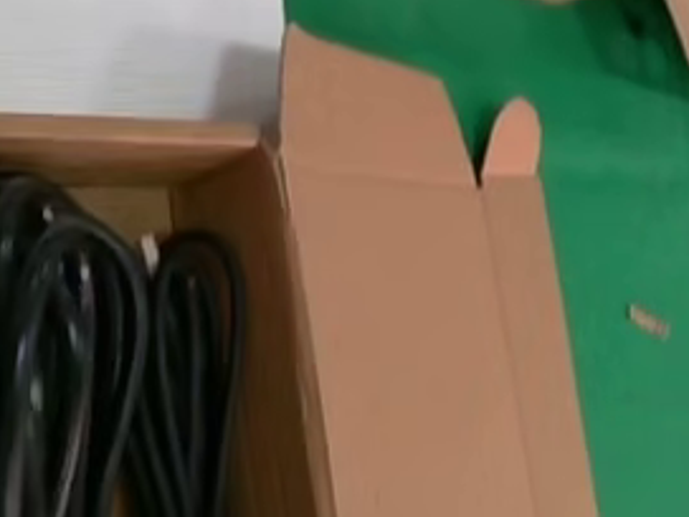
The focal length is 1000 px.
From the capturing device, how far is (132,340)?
0.273m

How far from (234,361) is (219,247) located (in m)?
0.036

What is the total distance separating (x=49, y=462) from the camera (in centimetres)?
22.6

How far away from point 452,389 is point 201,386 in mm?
143

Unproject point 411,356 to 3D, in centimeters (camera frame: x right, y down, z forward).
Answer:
(2.6, 3.8, 39.1)

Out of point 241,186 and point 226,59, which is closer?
point 241,186

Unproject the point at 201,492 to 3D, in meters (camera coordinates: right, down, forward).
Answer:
(-0.042, 0.069, 0.291)

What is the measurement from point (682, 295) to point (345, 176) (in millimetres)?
274

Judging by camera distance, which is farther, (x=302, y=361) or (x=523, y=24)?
(x=523, y=24)

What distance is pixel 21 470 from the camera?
21.2cm

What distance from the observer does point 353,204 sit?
370 mm

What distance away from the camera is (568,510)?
46.0cm

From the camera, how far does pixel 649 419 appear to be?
0.521 metres

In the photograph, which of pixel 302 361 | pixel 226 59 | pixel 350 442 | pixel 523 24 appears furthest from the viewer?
pixel 523 24

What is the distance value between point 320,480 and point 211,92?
14.2cm

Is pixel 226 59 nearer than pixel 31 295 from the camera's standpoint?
No

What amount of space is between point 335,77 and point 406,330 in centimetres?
10.2

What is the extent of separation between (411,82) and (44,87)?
163 millimetres

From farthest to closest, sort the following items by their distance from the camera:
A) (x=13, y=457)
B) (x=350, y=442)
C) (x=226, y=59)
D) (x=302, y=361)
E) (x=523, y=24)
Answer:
1. (x=523, y=24)
2. (x=226, y=59)
3. (x=350, y=442)
4. (x=302, y=361)
5. (x=13, y=457)

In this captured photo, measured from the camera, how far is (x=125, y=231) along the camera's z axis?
31.3 cm

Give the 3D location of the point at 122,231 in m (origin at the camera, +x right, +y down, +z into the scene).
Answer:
(-0.070, -0.008, 0.312)

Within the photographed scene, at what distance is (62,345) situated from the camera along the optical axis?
227 millimetres

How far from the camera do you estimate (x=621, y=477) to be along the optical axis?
1.627ft
